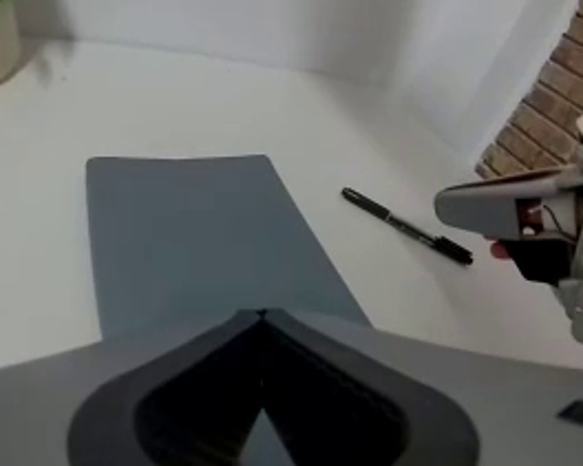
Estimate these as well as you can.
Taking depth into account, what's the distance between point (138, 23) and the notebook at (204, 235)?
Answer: 32.7 cm.
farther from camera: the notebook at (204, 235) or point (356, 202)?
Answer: Point (356, 202).
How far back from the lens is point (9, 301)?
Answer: 14.5 cm.
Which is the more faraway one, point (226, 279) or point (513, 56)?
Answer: Point (513, 56).
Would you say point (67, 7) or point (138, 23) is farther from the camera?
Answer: Point (138, 23).
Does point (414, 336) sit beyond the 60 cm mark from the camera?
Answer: No.
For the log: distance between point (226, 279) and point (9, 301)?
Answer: 12.2 cm.
